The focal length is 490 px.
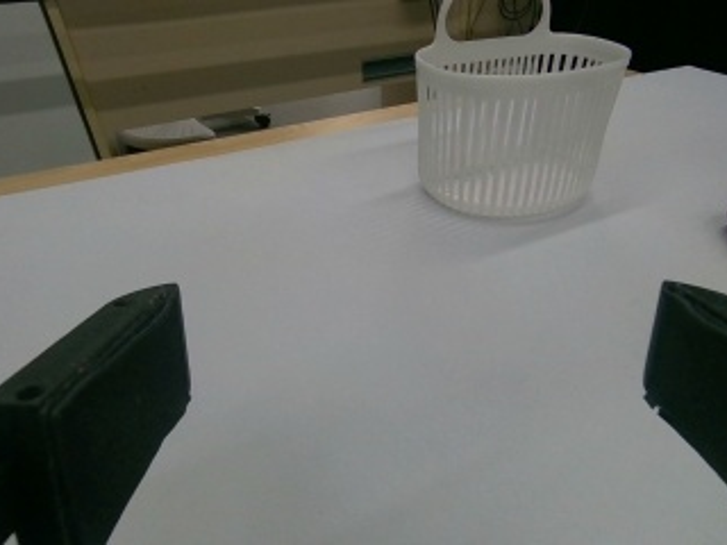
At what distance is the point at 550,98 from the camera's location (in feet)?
0.916

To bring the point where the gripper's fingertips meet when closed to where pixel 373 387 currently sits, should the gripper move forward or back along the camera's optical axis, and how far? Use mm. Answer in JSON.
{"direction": "forward", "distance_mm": 102}

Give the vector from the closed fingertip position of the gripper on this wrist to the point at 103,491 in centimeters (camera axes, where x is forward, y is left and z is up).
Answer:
(-4.7, 4.5, -2.2)

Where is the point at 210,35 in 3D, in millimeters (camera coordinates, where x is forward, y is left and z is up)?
(1303, 407, 631)

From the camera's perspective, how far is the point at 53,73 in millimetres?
1176

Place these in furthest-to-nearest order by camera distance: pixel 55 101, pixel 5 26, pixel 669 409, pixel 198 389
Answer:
pixel 55 101 > pixel 5 26 > pixel 198 389 > pixel 669 409

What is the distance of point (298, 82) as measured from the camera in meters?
1.485

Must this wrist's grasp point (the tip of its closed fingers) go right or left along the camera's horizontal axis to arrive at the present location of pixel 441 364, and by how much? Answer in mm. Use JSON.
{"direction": "right", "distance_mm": 27}

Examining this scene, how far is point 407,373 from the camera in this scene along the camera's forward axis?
8.71 inches

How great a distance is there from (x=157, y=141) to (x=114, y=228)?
5.563 ft

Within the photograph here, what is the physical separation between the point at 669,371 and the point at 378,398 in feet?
0.453

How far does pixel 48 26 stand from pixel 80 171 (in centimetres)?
93.9

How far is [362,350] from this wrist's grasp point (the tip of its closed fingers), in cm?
12.5

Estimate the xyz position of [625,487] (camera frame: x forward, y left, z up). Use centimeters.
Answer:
(17.5, -9.4, -7.7)

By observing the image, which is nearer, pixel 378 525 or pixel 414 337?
pixel 378 525

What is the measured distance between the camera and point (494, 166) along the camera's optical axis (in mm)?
302

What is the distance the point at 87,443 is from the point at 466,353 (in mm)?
188

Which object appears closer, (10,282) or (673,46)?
(10,282)

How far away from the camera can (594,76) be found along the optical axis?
0.279 meters

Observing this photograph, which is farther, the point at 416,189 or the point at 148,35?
the point at 148,35

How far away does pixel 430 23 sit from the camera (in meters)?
1.539

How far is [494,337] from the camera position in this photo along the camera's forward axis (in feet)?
0.783

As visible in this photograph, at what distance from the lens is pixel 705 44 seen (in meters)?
1.305

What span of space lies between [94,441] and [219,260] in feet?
0.796

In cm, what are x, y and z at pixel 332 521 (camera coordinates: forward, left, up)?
(16.8, 1.0, -8.5)

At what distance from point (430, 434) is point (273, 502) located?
0.065 meters

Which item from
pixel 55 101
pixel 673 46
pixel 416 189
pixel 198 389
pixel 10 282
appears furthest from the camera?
pixel 673 46
